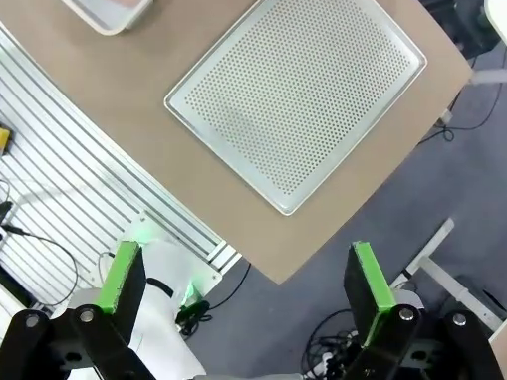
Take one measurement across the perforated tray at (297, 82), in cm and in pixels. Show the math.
Real span ≈ 30.8 cm
Opposite edges: (237, 22), (361, 139)
Span in the image = √((361 - 237)² + (139 - 22)²) = 170 px
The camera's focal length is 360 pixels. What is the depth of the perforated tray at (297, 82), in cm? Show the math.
Depth = focal length · real span / span in the image = 360 · 30.8 / 170 = 65.2 cm
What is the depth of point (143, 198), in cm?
78.0
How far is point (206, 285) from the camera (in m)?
0.80
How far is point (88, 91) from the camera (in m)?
0.61
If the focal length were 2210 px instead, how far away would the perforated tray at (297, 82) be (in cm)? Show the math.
Depth = focal length · real span / span in the image = 2210 · 30.8 / 170 = 400.4 cm
